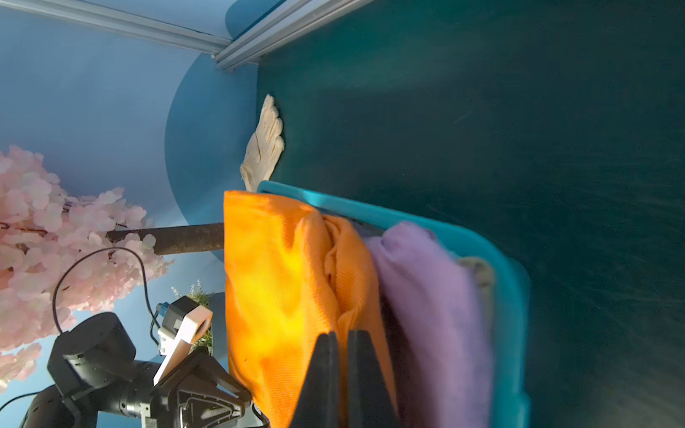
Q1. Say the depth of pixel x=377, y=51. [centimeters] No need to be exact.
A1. 34cm

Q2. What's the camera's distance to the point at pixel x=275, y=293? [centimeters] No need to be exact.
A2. 28cm

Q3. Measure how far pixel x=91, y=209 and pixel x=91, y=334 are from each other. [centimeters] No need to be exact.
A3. 24cm

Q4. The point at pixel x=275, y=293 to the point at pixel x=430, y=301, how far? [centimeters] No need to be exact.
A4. 19cm

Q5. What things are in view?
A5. Orange cloth, lilac cloth, teal bin, dark table, pink blossom tree, robot arm, pale wing-shaped object.

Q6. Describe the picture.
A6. A gripper is over orange and lilac fabric in a teal bin on a dark table, with another robot arm and a pink blossom tree against a blue wall.

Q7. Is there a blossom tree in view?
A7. Yes, with pink blossoms.

